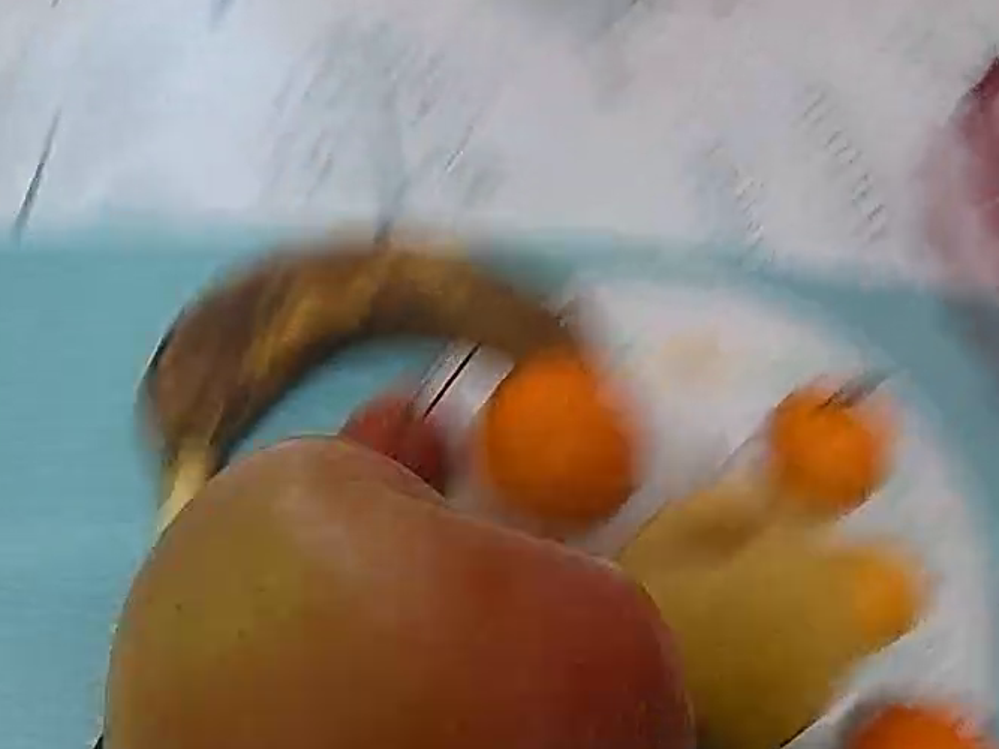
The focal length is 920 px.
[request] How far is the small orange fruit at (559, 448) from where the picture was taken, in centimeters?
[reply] About 22.8 centimeters
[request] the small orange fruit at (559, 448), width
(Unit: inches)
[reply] About 1.8 inches
